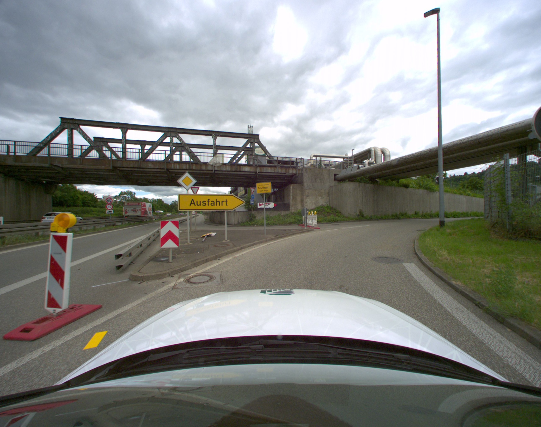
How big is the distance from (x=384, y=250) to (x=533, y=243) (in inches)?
141

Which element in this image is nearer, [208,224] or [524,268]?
[524,268]

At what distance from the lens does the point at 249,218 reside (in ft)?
78.6

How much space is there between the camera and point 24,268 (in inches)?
229

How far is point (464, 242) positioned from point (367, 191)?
57.5 feet

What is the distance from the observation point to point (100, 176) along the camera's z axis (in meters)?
22.4

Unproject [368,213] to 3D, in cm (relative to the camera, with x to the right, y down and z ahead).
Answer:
(1081, 16, 2328)

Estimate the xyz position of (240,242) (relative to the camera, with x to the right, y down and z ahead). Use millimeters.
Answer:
(-1578, 1379, 9387)

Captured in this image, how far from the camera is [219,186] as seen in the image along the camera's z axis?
31.2m

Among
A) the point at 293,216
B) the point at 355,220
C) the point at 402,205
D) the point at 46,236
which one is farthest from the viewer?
the point at 402,205

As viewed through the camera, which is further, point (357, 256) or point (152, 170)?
point (152, 170)

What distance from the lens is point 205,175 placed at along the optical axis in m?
27.1

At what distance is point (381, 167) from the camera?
1987 centimetres

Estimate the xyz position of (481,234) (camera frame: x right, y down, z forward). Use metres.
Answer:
(7.43, 0.78, 7.25)

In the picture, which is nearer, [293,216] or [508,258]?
[508,258]

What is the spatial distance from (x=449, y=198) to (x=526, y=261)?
31687 mm

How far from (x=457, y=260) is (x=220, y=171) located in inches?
914

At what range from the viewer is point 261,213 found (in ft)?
79.6

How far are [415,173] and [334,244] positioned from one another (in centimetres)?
1930

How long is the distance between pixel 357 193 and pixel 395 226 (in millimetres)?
9477

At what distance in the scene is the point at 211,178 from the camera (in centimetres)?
2528

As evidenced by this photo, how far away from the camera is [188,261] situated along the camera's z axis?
597 cm

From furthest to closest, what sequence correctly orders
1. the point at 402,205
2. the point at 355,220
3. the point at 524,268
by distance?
the point at 402,205
the point at 355,220
the point at 524,268
